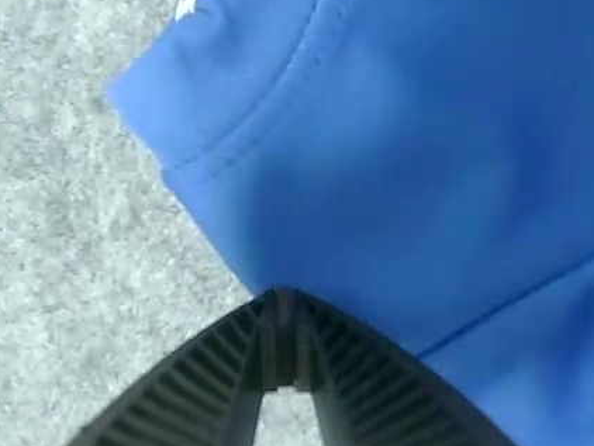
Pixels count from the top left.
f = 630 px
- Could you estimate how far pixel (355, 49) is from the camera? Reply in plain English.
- Approximately 13.5 centimeters.
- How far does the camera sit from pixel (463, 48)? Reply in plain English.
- Roughly 12.9 centimeters from the viewpoint.
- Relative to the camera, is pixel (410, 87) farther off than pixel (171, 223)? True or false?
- False.
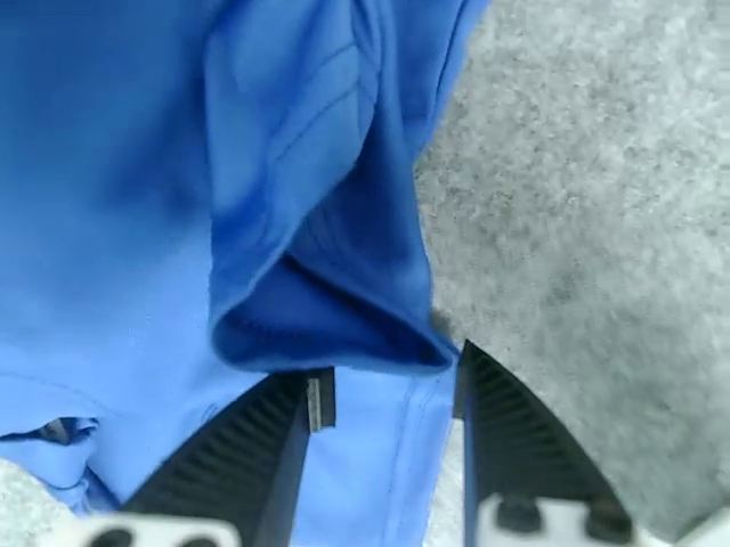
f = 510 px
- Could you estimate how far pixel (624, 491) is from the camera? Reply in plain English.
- Approximately 20.9 centimeters.
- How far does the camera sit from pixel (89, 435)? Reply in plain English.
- Roughly 17.1 centimeters from the viewpoint.
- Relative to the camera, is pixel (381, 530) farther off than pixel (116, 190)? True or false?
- True.
